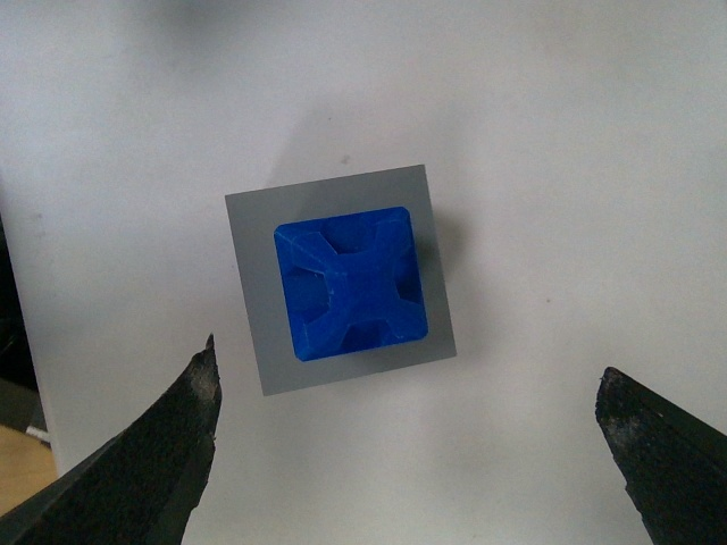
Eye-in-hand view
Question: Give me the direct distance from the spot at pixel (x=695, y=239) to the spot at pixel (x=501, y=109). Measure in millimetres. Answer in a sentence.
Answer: My estimate is 165 millimeters.

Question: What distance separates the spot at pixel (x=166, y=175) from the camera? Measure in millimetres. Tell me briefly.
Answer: Estimated at 259 millimeters.

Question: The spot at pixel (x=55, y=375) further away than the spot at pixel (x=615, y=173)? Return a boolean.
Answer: false

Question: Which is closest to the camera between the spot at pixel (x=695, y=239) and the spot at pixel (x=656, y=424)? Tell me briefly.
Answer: The spot at pixel (x=656, y=424), I think.

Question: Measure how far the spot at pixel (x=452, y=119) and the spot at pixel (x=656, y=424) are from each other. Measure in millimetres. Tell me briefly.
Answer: Looks like 233 millimeters.

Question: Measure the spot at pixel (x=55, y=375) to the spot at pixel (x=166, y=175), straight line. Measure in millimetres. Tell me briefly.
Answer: Estimated: 130 millimeters.

